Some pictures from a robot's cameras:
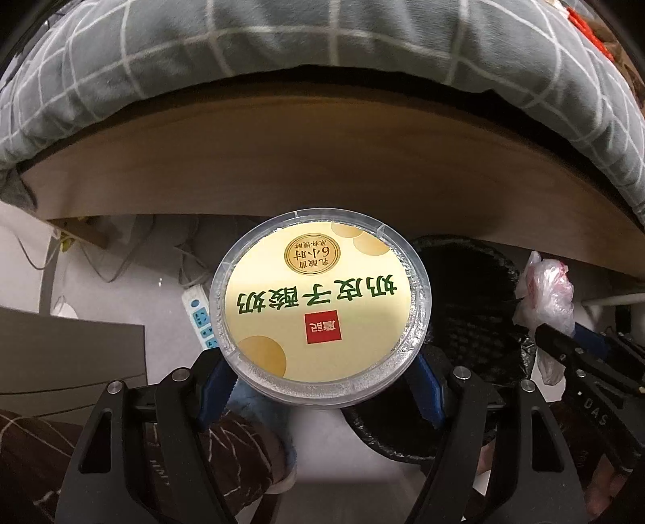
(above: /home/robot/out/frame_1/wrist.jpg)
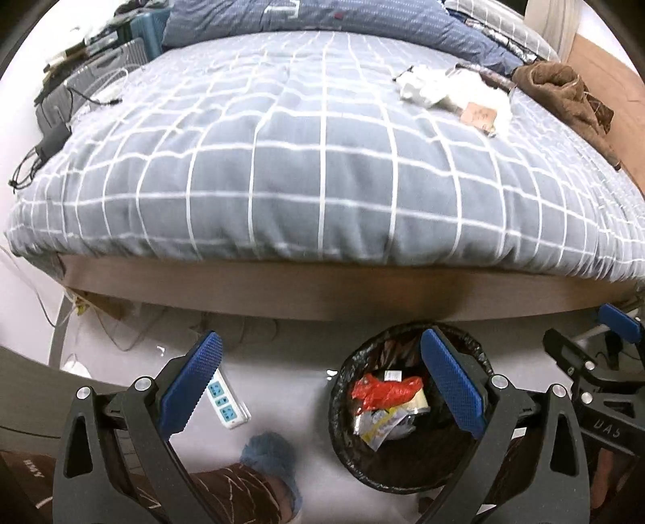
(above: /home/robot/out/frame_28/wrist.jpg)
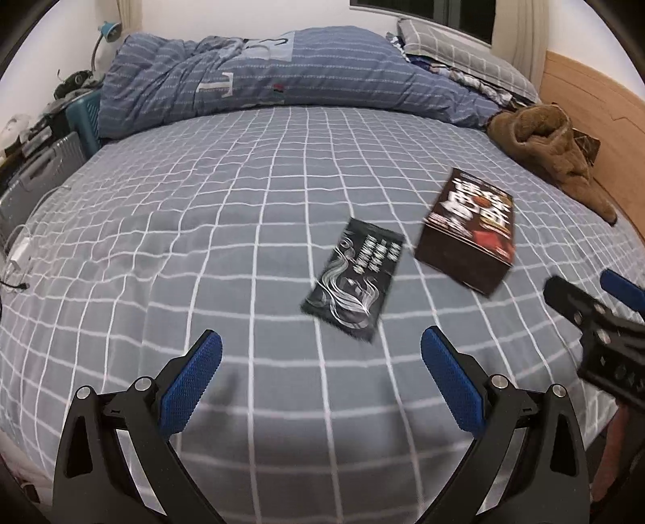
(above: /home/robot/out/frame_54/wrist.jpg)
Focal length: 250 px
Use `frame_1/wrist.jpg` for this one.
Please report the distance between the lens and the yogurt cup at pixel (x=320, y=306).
Around 9cm.
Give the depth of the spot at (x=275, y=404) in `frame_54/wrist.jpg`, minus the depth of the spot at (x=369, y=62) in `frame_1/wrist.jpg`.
6cm.
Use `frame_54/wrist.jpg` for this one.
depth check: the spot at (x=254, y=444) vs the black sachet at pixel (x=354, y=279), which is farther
The black sachet at pixel (x=354, y=279).
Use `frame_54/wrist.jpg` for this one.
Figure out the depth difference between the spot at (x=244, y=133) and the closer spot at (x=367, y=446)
Around 38cm.
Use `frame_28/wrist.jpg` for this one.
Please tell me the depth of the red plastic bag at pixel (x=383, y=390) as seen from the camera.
Around 42cm.
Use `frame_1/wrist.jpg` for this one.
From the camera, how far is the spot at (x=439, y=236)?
Around 26cm.
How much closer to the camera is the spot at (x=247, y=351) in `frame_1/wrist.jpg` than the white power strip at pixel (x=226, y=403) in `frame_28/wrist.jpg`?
41cm.
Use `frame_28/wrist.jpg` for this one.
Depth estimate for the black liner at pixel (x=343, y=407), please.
Around 30cm.
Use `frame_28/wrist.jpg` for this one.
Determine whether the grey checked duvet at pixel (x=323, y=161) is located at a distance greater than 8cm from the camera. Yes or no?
Yes.
